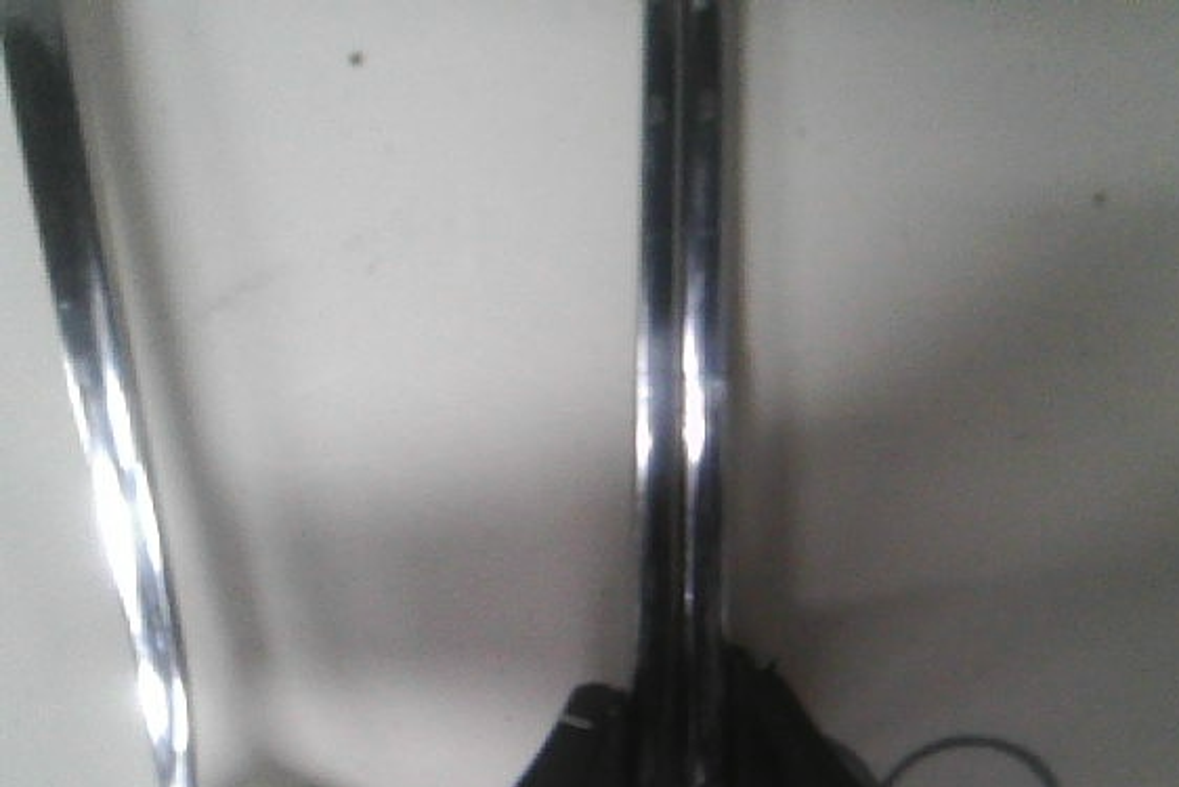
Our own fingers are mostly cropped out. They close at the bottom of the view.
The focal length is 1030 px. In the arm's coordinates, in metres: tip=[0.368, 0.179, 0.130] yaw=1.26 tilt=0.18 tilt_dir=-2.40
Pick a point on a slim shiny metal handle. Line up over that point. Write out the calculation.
Slim shiny metal handle: pixel (99, 372)
Spot straight below the gripper: (692, 757)
Offset right in the image ~ -0.068 m
Offset up in the image ~ 0.043 m
Image right, in the arm's axes = (cos(yaw), sin(yaw)) = (cos(1.26), sin(1.26)) = (0.306, 0.952)
Image up, in the arm's axes = (-sin(yaw), cos(yaw)) = (-0.952, 0.306)
Move = offset right * image right + offset up * image up = -0.068 * (0.306, 0.952) + 0.043 * (-0.952, 0.306) = (-0.062, -0.052) m
New position = tip + move = (0.368, 0.179) + (-0.062, -0.052) = (0.306, 0.127) m
Distance to move = sqrt((-0.062)**2 + (-0.052)**2) = 0.081 m
Lined up already (within 0.02 m)? 0.081 >= 0.02, so no
